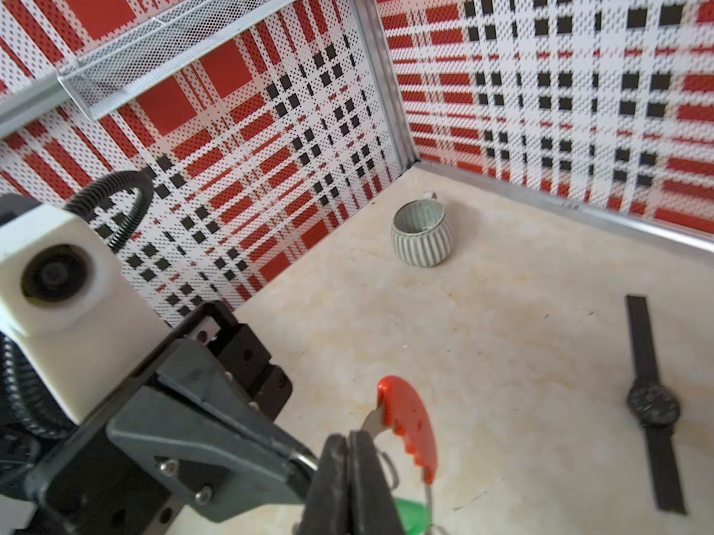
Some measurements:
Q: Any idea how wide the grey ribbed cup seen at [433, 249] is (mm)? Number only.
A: 89
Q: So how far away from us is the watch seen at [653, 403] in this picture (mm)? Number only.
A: 343
